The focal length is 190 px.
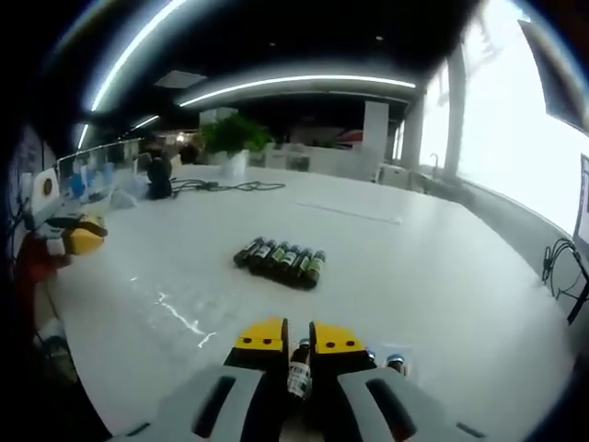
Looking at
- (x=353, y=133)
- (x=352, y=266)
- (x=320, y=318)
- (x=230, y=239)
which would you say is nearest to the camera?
(x=320, y=318)

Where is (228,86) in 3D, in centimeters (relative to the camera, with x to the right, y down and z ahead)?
(-188.1, -350.5, 363.9)

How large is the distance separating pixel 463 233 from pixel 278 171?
960 millimetres

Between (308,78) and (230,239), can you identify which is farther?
(308,78)

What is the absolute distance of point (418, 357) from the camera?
0.131m

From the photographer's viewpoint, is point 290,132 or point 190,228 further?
point 290,132

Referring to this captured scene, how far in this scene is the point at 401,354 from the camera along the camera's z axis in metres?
0.138

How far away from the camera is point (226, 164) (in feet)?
2.894

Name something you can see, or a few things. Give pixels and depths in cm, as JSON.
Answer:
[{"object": "small dark bottle", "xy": [297, 367], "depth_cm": 11.0}, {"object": "white pot", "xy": [237, 166], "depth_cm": 90.6}]

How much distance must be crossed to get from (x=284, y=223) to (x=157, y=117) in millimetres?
6663

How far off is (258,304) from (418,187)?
8.293 ft

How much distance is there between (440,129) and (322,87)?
308.1 cm

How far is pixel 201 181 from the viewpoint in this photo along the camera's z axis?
2.482 ft

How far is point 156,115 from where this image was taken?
12.965 ft

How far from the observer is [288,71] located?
10.390ft

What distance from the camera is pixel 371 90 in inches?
145.88

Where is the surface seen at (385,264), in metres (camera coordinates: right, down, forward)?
(0.129, 0.061, 0.286)

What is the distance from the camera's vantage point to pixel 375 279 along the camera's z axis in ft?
0.823
